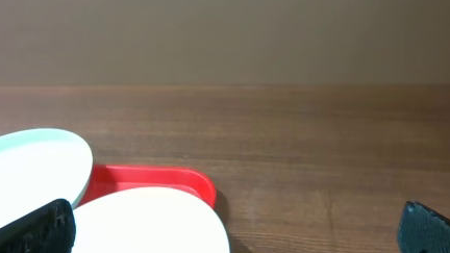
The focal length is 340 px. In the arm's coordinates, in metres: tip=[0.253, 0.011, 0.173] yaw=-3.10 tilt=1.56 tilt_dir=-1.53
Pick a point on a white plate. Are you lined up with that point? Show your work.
White plate: pixel (150, 237)
Spot straight below the gripper: below the image
Error right in the image ≈ -0.085 m
Error up in the image ≈ 0.148 m
Image right, in the arm's axes = (cos(yaw), sin(yaw)) = (cos(-3.10), sin(-3.10)) = (-0.999, -0.042)
Image up, in the arm's axes = (-sin(yaw), cos(yaw)) = (0.042, -0.999)
Move = error right × image right + error up × image up = -0.085 × (-0.999, -0.042) + 0.148 × (0.042, -0.999) = (0.091, -0.144) m
Target = tip + move = (0.253, 0.011) + (0.091, -0.144) = (0.344, -0.133) m
Length of the move = √(0.091² + (-0.144)²) = 0.170 m
Lined up (within 0.02 m)? 0.170 ≥ 0.02, so no
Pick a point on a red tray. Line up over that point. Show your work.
Red tray: pixel (113, 177)
Spot straight below the gripper: below the image
Error right in the image ≈ -0.151 m
Error up in the image ≈ 0.238 m
Image right, in the arm's axes = (cos(yaw), sin(yaw)) = (cos(-3.10), sin(-3.10)) = (-0.999, -0.042)
Image up, in the arm's axes = (-sin(yaw), cos(yaw)) = (0.042, -0.999)
Move = error right × image right + error up × image up = -0.151 × (-0.999, -0.042) + 0.238 × (0.042, -0.999) = (0.161, -0.231) m
Target = tip + move = (0.253, 0.011) + (0.161, -0.231) = (0.414, -0.220) m
Length of the move = √(0.161² + (-0.231)²) = 0.282 m
Lined up already (within 0.02 m)? 0.282 ≥ 0.02, so no
